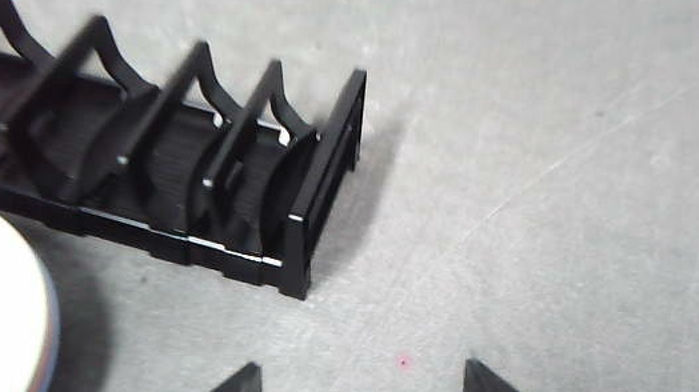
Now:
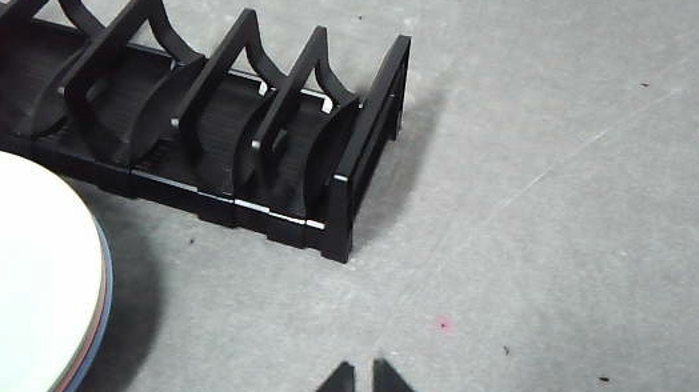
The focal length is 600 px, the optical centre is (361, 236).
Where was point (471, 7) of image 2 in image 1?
[429, 35]
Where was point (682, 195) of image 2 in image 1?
[636, 225]
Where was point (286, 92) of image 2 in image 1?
[240, 129]
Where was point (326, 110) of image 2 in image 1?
[282, 141]
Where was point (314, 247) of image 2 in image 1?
[271, 284]
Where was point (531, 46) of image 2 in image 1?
[488, 74]
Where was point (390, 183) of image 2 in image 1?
[349, 215]
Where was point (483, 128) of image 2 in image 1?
[442, 158]
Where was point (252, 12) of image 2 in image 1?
[205, 44]
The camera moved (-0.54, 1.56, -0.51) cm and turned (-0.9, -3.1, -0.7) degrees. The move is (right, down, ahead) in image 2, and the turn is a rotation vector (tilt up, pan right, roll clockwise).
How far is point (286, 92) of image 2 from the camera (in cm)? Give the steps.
Same point in image 1: (240, 129)
Lens distortion: small
With the camera's turn undone = (240, 129) rotated by (0.9, 3.1, 0.7) degrees = (275, 119)
Shift in y = 119 - 92 = 27 px
Pixels from centre = 119 - 236 = -117 px
Depth = (focal length * move down - pixels from centre * move ahead) / shift = (600 * 1.56 - (-117) * (-0.51)) / 27 = (936 - 59.67) / 27 = 876.33 / 27 = 32.5 cm
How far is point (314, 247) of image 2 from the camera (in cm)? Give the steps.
Same point in image 1: (271, 284)
Lens distortion: small
With the camera's turn undone = (271, 284) rotated by (0.9, 3.1, 0.7) degrees = (304, 273)
Shift in y = 273 - 247 = 26 px
Pixels from centre = 273 - 236 = 37 px
Depth = (focal length * move down - pixels from centre * move ahead) / shift = (600 * 1.56 - 37 * (-0.51)) / 26 = (936 - (-18.87)) / 26 = 954.87 / 26 = 36.7 cm
